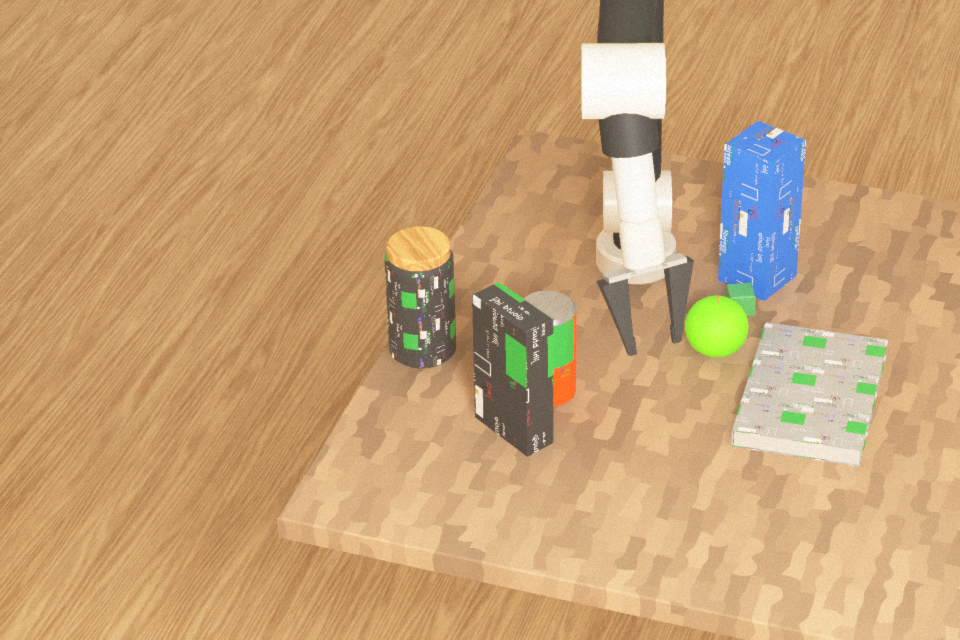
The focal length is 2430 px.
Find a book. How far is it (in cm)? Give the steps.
Pixel: (810, 394)
Edge pixels: (747, 383), (874, 403)
Apparent span = sqrt((874 - 747)^2 + (403 - 383)^2) = 129 px
Physical span ≈ 14.2 cm
Distance = focal length * physical span / apparent span = 2430 * 14.2 / 129 = 267.5 cm
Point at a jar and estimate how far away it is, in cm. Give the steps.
Pixel: (420, 297)
Edge pixels: (418, 227), (422, 367)
Apparent span = sqrt((422 - 418)^2 + (367 - 227)^2) = 140 px
Physical span ≈ 16.3 cm
Distance = focal length * physical span / apparent span = 2430 * 16.3 / 140 = 282.9 cm
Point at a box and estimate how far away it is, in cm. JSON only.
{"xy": [513, 368], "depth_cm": 262.4}
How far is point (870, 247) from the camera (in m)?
2.991
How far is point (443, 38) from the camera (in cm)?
504.6
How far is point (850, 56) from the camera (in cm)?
495.5
